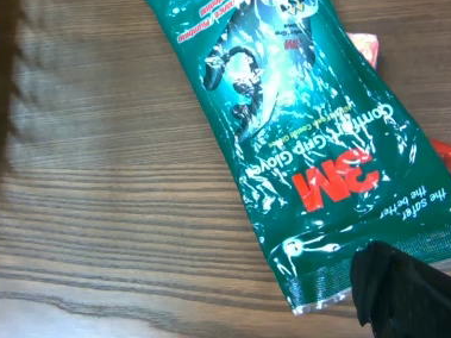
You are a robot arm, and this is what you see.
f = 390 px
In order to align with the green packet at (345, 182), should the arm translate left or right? right
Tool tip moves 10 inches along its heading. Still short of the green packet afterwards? nope
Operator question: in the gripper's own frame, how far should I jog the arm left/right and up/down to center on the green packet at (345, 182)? right by 4.7 inches; down by 3.3 inches
